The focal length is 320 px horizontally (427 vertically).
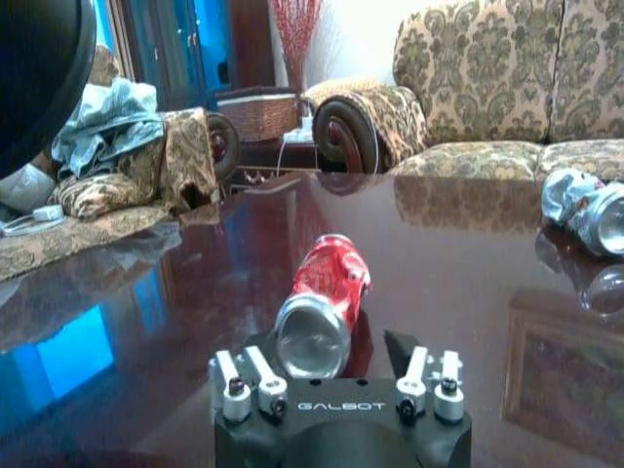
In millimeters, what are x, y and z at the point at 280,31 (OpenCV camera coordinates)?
(-249, -1113, 2243)

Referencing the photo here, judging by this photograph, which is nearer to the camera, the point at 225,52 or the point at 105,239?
the point at 105,239

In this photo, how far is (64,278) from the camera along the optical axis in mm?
460

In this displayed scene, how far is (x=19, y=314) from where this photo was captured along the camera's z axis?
0.38 metres

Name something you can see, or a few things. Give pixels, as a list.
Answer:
- red can (317, 302)

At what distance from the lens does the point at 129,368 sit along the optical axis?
0.28 m

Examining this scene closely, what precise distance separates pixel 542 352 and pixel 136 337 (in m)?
0.36

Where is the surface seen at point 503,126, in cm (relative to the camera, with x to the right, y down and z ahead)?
(86.3, -39.1, 144.1)

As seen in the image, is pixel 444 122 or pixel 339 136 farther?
pixel 444 122

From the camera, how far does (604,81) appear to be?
124.1cm

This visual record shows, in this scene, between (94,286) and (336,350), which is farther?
(94,286)

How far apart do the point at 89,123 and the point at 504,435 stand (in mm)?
1338

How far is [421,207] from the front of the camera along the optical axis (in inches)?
22.00

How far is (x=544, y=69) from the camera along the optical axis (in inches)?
53.19

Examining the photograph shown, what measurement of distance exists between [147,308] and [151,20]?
3.10 metres

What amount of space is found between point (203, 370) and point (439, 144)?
1541 millimetres

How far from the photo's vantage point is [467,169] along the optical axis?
1065 millimetres

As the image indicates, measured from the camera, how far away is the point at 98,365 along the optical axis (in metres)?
0.28
